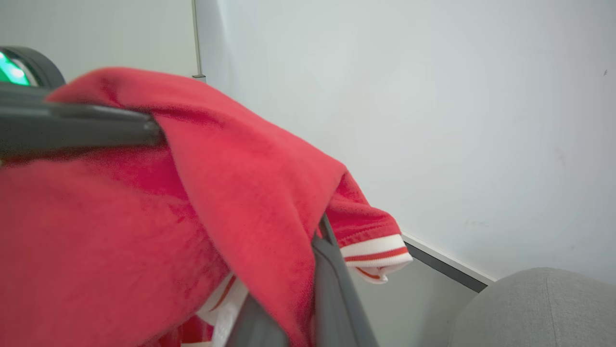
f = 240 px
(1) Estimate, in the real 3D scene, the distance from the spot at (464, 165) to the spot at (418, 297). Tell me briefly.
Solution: Straight line: 0.37 metres.
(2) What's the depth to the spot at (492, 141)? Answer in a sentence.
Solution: I'd say 0.51 metres.
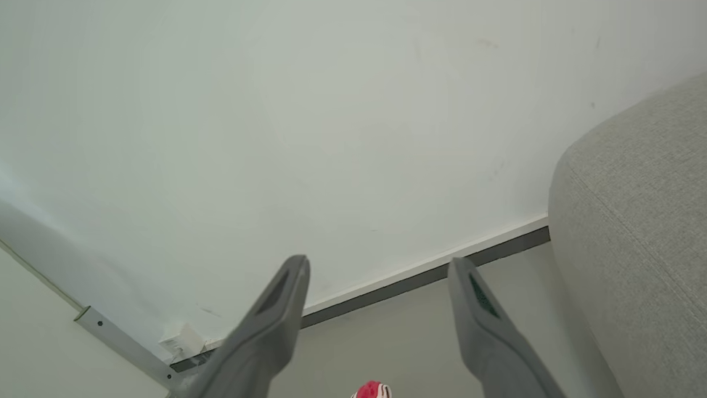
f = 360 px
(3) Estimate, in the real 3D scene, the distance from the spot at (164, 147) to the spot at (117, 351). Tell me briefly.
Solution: Straight line: 0.52 metres.
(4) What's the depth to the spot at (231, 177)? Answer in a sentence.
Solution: I'd say 0.78 metres.
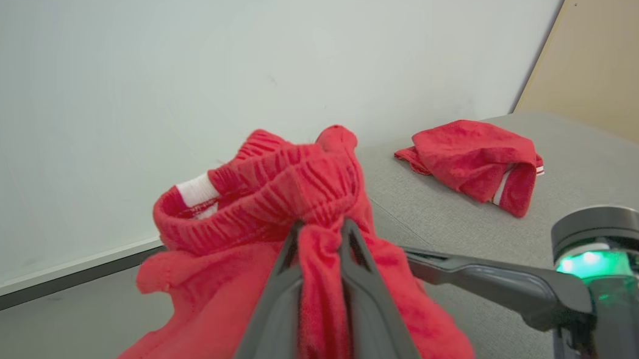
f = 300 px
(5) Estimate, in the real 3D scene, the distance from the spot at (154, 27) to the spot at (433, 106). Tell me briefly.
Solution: Straight line: 0.96 metres.
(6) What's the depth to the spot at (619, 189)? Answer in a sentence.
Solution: I'd say 0.57 metres.
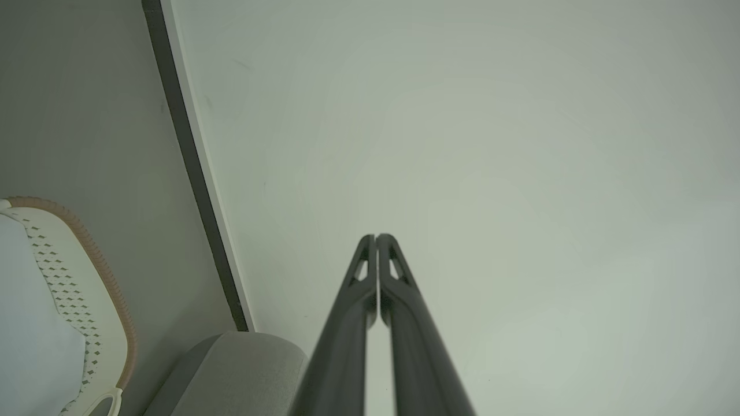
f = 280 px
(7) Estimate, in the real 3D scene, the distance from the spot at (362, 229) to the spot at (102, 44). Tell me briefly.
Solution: Straight line: 0.65 metres.
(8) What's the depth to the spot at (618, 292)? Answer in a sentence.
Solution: I'd say 0.85 metres.
